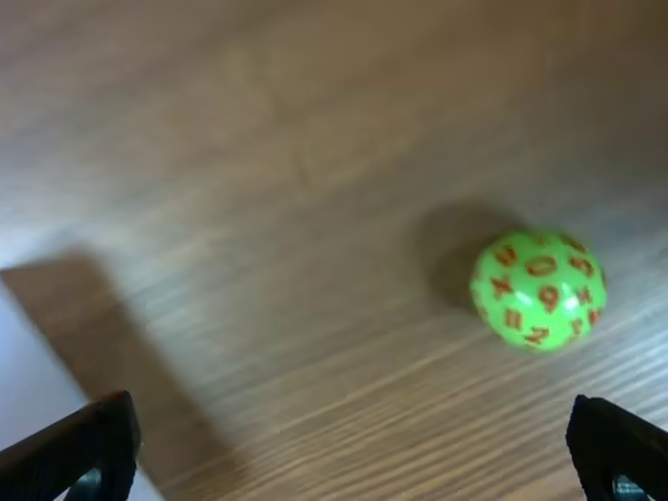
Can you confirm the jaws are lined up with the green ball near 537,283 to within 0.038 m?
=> no
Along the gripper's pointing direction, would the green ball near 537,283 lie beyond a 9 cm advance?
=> yes
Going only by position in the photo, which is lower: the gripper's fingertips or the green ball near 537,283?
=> the gripper's fingertips
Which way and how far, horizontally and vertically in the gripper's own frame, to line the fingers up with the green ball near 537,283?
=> right: 0.082 m; down: 0.034 m
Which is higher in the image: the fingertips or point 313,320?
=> point 313,320
